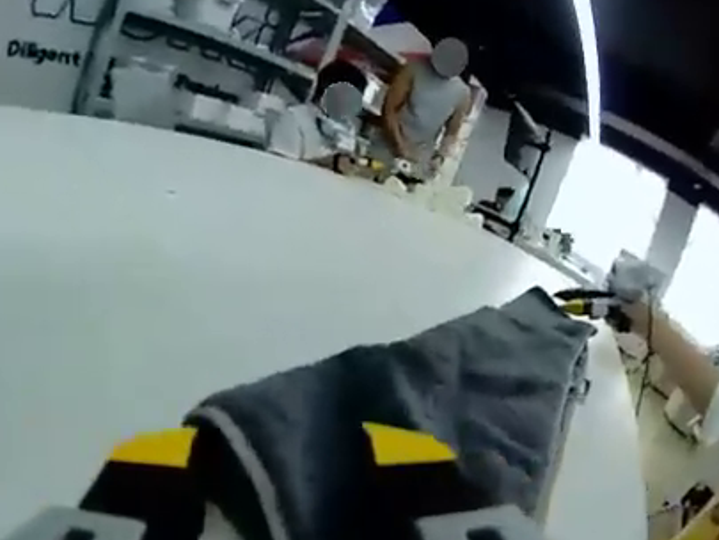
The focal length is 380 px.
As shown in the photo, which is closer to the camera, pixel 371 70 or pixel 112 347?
pixel 112 347

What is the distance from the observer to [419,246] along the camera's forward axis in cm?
71.7

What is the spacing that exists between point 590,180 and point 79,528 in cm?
657.2

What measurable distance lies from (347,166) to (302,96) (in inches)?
81.76

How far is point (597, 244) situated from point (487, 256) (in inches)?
213.69

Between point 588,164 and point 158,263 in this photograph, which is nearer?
point 158,263

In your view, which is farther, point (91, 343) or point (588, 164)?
point (588, 164)

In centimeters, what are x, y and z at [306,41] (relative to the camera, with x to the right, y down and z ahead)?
(-39.5, -198.8, 279.9)

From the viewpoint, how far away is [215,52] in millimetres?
2313

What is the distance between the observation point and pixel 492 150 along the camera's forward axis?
18.171ft

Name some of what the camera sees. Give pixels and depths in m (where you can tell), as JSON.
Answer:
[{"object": "grey towel", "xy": [421, 418]}, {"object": "white tabletop", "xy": [4, 293], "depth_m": 0.138}]

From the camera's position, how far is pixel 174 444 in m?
0.088

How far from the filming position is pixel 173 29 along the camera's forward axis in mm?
1947

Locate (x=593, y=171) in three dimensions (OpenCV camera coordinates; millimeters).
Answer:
(3916, -1521, 5083)

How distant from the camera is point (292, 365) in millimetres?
218

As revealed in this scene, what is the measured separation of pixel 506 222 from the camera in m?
2.198

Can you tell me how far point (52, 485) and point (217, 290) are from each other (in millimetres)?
190

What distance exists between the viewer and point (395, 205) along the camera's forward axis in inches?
44.94
